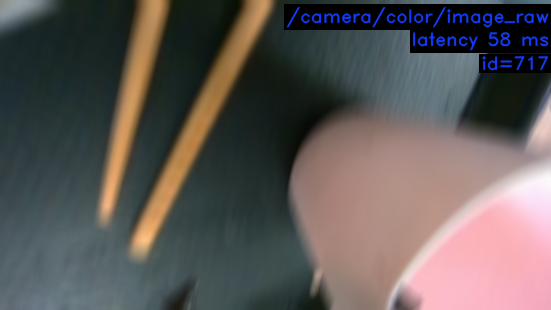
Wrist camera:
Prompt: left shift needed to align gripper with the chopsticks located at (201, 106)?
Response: Yep

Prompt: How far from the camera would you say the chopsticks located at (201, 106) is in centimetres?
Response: The depth of the chopsticks located at (201, 106) is 12.8 cm.

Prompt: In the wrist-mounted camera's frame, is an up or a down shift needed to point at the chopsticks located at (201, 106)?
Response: In the camera picture, the vertical way to aim at the chopsticks located at (201, 106) is up.

